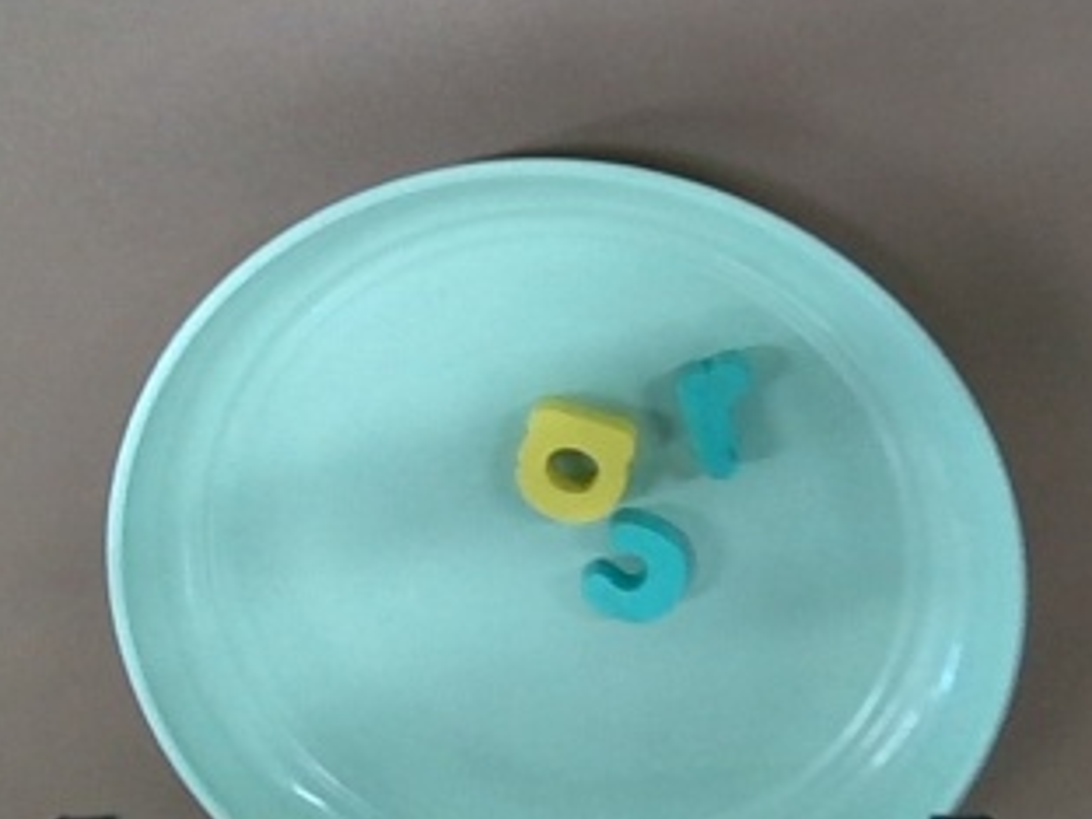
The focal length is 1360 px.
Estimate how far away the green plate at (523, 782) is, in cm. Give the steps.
True size ≈ 19.5 cm
Opposite edges: (110, 572), (1020, 572)
Size in pixels = 1020 - 110 = 910 px
Depth = focal length × true size / size in pixels = 1360 × 19.5 / 910 = 29.1 cm
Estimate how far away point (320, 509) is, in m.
0.305
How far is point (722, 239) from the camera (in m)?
0.272
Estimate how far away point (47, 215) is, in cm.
29.9
